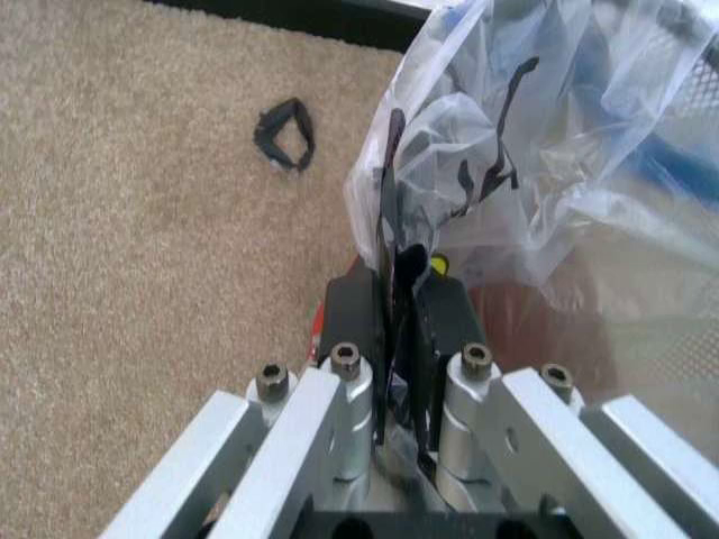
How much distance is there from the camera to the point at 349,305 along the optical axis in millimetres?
109

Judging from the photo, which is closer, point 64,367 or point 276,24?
point 64,367

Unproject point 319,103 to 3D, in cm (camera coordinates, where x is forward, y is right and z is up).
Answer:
(41.4, -4.4, 14.3)

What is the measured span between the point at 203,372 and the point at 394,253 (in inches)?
11.09

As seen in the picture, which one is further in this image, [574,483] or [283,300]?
[283,300]

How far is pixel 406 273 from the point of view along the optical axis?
0.112 m

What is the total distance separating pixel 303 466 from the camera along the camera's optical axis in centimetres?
6.5

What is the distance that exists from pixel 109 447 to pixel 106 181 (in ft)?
0.604

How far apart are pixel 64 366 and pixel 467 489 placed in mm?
355

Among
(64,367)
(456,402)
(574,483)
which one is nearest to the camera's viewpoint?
(574,483)

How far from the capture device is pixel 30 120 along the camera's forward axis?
0.342 m

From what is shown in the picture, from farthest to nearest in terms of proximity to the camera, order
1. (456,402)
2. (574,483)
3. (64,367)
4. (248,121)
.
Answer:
1. (248,121)
2. (64,367)
3. (456,402)
4. (574,483)

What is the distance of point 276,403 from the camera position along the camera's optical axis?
0.087 m

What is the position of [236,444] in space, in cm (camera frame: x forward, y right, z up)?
(7.5, -2.5, -2.7)

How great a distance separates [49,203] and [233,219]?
162 millimetres

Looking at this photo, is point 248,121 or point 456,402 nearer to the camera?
point 456,402

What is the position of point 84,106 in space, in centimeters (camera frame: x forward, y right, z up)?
(35.5, -26.9, 12.2)

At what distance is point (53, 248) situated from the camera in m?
0.327

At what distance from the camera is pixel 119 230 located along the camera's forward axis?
1.121 ft

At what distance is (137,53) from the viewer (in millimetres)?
376

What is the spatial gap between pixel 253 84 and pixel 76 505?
0.334 m

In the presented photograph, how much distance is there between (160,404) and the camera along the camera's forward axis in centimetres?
32.2

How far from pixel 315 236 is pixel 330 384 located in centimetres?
31.2
